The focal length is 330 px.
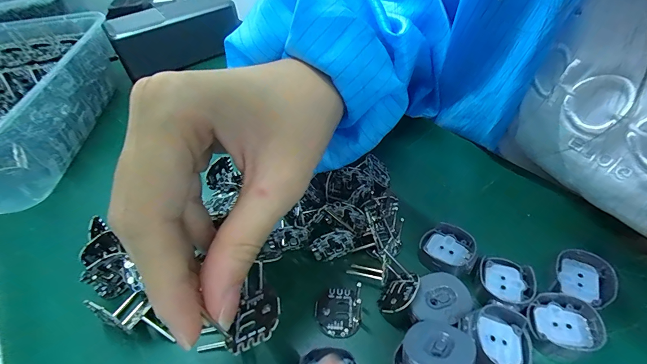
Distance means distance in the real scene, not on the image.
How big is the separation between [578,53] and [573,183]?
0.074 metres

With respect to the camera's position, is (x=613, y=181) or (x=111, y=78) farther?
(x=111, y=78)

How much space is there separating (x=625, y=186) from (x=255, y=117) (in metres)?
0.179

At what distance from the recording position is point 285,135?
0.410 ft

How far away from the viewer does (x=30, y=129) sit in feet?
0.805

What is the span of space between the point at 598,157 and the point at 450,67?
10.7 centimetres

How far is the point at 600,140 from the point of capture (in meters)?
0.166

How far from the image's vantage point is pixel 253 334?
0.385ft

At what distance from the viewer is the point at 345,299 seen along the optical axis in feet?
0.562

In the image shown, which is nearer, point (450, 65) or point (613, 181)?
point (613, 181)

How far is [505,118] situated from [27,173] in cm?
33.3

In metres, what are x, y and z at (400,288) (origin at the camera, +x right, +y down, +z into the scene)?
(0.038, 0.052, 0.164)

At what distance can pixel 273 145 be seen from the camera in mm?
124

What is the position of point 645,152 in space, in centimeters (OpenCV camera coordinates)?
(14.6, -1.3, 15.1)

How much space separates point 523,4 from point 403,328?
0.173m

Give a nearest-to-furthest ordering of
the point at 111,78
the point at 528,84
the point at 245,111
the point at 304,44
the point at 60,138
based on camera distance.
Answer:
the point at 245,111
the point at 304,44
the point at 528,84
the point at 60,138
the point at 111,78

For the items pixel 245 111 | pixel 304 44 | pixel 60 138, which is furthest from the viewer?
pixel 60 138

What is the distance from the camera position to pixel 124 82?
1.165 feet

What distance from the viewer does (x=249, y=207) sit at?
0.401 ft

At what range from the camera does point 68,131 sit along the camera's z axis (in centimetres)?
26.5

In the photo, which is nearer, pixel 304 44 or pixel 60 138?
pixel 304 44

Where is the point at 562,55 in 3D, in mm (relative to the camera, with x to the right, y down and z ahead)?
(118, -63, 165)

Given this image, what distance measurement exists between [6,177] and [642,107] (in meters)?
0.376
